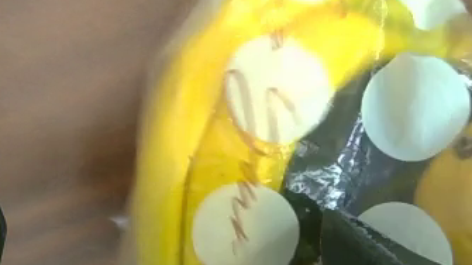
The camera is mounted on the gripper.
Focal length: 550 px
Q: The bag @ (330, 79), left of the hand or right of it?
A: right
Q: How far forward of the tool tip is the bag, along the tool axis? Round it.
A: 3 cm
